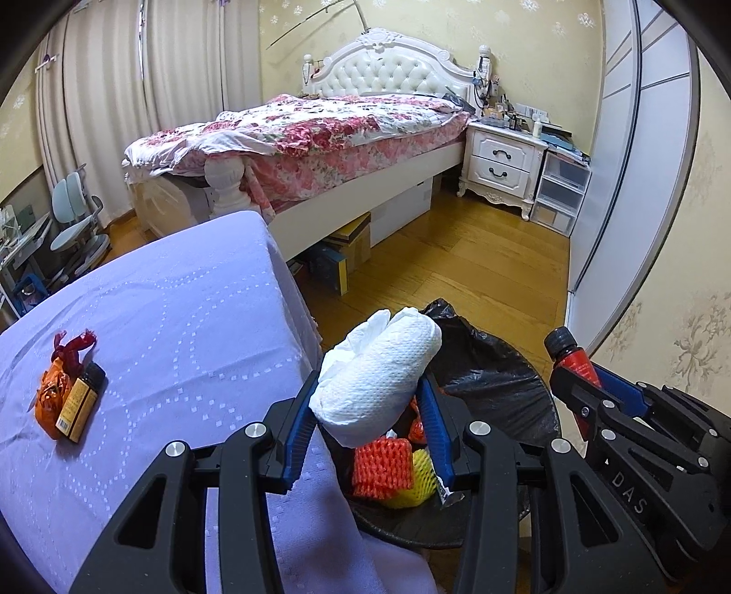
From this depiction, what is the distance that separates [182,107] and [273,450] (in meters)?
3.147

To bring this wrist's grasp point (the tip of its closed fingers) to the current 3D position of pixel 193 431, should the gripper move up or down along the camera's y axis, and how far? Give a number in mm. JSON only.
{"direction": "down", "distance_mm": 38}

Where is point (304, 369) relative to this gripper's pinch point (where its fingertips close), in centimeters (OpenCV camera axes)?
(-4.0, 0.6, 4.5)

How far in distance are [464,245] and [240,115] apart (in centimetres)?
170.3

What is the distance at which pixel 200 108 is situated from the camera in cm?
190.9

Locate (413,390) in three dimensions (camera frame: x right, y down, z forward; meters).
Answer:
(0.017, 0.031, 0.101)

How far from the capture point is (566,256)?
4.313 ft

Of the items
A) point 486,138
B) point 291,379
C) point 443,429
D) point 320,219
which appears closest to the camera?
point 443,429

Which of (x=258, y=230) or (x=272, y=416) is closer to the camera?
(x=272, y=416)

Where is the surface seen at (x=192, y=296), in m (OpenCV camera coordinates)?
(-0.155, -0.009, 0.213)

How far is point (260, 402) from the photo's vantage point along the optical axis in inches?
5.75

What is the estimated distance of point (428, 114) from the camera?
1139 mm

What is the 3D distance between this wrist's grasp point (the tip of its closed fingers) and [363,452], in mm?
159

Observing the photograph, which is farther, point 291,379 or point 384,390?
point 291,379

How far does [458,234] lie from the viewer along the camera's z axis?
1418 millimetres

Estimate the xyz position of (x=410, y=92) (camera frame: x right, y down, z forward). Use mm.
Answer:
(351, -1743, 1766)

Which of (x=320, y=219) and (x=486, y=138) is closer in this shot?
(x=320, y=219)

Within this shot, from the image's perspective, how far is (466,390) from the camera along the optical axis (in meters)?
0.342

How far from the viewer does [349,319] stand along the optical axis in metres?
0.994

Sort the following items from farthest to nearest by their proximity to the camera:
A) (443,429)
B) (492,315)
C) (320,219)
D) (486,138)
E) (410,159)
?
(486,138), (410,159), (492,315), (320,219), (443,429)

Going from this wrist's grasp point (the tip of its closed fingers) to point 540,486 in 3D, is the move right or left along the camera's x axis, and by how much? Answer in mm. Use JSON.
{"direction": "right", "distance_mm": 50}

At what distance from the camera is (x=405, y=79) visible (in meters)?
1.705

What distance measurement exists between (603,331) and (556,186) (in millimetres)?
1297

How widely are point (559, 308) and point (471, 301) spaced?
439mm

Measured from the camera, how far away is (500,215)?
5.324 ft

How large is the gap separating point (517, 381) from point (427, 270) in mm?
927

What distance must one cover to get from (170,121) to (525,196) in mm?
3111
